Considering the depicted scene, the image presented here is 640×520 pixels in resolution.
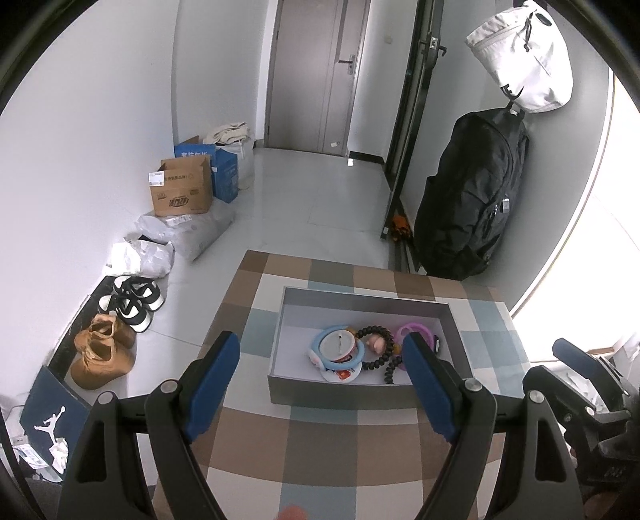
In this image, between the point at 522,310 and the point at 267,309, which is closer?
the point at 267,309

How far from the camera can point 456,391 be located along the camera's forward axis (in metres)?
0.068

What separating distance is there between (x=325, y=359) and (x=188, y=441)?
0.194 m

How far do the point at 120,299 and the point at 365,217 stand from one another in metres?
1.285

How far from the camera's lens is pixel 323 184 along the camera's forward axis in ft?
5.525

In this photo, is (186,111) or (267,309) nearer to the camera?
(267,309)

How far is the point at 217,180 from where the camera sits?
1.113 metres

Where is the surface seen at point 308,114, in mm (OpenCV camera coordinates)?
(-108, -1551, 2058)

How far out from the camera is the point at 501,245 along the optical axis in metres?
0.479

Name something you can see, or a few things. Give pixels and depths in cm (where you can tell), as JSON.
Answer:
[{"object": "light blue bangle", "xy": [338, 348]}, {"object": "cardboard box", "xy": [182, 192], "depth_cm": 89.9}, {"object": "black beaded bracelet", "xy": [380, 352]}, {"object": "grey tray", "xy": [340, 394], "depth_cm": 18.1}, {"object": "pink ring", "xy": [428, 333]}, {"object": "black backpack", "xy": [472, 200], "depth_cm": 43.4}]

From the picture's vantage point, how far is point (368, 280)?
356 millimetres

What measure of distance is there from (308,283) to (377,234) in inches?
39.76

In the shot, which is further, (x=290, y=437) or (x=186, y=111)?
(x=186, y=111)

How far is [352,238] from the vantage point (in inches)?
47.85

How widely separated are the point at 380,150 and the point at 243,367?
2507 mm

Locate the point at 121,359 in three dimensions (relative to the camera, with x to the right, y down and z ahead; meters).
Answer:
(-0.578, 0.254, 0.516)

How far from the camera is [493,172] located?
1.217 ft

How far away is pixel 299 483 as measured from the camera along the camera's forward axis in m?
0.151
